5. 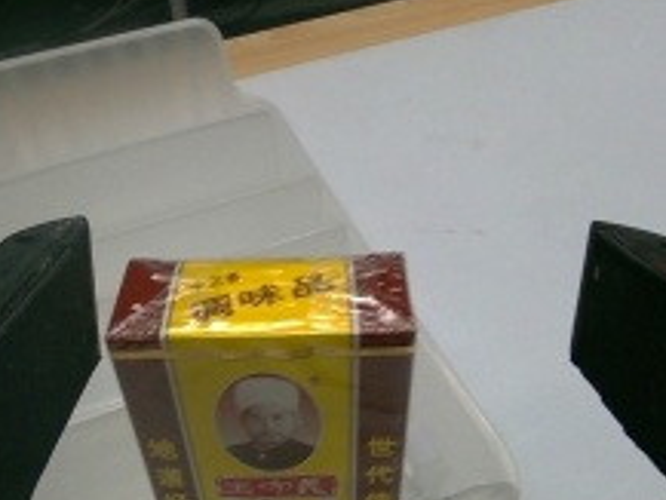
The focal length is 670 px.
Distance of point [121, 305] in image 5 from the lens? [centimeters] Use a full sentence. From the lens, point [121, 305] in image 5 is about 13.1 cm away.
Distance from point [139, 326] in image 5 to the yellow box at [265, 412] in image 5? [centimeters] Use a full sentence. From the yellow box at [265, 412] in image 5 to point [139, 326] in image 5 it is 3.3 cm.
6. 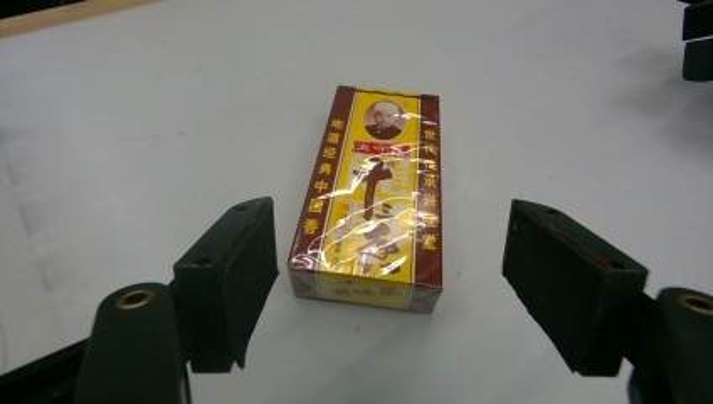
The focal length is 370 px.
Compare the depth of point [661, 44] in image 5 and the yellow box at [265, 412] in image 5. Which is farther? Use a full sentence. Comparing the yellow box at [265, 412] in image 5 and point [661, 44] in image 5, the more distant object is point [661, 44] in image 5.
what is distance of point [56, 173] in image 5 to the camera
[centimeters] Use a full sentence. The image puts point [56, 173] in image 5 at a depth of 26.2 cm.
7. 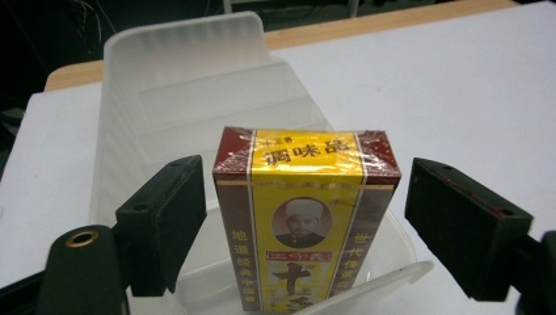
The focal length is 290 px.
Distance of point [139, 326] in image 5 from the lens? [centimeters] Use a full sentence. The z-distance from the camera to point [139, 326] in image 5 is 12.7 cm.
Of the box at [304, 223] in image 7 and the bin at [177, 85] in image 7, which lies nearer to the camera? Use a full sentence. Comparing how far the box at [304, 223] in image 7 and the bin at [177, 85] in image 7 are from the camera, the nearer is the box.
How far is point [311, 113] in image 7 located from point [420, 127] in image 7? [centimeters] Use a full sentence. A straight line from point [311, 113] in image 7 to point [420, 127] in image 7 would be 12.8 cm long.
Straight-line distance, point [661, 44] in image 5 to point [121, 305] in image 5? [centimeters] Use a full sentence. The vector from point [661, 44] in image 5 to point [121, 305] in image 5 has a length of 42.7 cm.
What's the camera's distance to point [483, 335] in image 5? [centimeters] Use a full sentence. The distance from the camera to point [483, 335] in image 5 comes out to 28.2 cm.
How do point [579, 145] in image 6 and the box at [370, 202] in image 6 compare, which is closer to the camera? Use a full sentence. Point [579, 145] in image 6 and the box at [370, 202] in image 6 differ in depth, and the closer of them is the box at [370, 202] in image 6.
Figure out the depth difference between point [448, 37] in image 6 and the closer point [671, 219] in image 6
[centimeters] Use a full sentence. Depth-wise, point [448, 37] in image 6 exceeds point [671, 219] in image 6 by 11.0 cm.
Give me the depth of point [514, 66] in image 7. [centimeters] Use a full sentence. From the lens, point [514, 66] in image 7 is about 35.8 cm away.
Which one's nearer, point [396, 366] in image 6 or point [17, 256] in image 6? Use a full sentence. Between point [396, 366] in image 6 and point [17, 256] in image 6, the one that comes first in depth is point [396, 366] in image 6.
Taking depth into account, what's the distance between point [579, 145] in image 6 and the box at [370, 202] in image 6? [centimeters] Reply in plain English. Straight-line distance, point [579, 145] in image 6 to the box at [370, 202] in image 6: 14.7 cm.
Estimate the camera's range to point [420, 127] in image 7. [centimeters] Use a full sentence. Point [420, 127] in image 7 sits 28.5 cm from the camera.
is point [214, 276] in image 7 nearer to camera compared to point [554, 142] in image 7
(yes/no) yes
